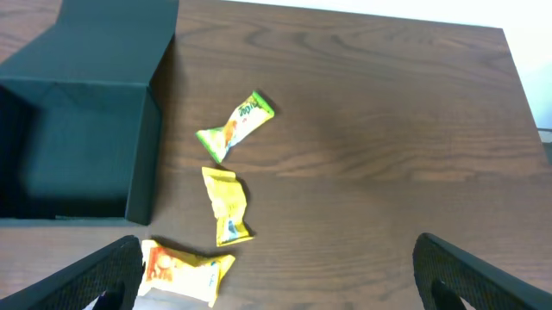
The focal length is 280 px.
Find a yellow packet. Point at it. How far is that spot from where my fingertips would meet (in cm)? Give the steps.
Where the fingertips would meet: at (272, 256), depth ≈ 9.5 cm
Yellow packet: at (225, 189), depth ≈ 39.1 cm
Ahead = object depth - fingertip depth = 39.1 - 9.5 = 29.6 cm
Right of the fingertips ≈ -6.6 cm
Down from the fingertips ≈ 1.6 cm
Straight-line distance = sqrt(ahead^2 + right^2 + down^2) = sqrt(29.6^2 + (-6.6)^2 + 1.6^2) = 30.4 cm
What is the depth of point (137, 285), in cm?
9.5
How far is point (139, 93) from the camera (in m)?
0.391
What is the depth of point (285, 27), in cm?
53.8
